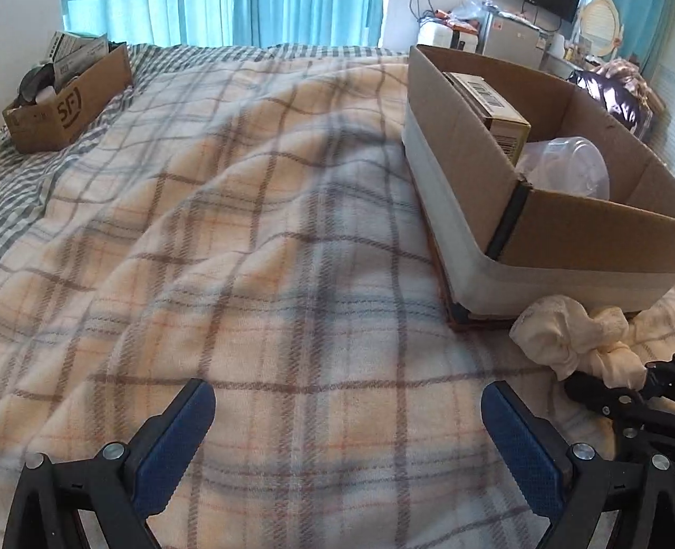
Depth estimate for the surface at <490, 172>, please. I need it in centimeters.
Roughly 12.1 centimeters.
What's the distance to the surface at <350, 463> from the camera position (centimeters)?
Roughly 13.5 centimeters.
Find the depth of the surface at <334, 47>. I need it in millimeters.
Roughly 485 millimeters.
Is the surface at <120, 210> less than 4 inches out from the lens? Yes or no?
No.
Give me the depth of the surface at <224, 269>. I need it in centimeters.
Roughly 18.1 centimeters.
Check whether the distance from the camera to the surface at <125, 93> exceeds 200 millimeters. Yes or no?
Yes.
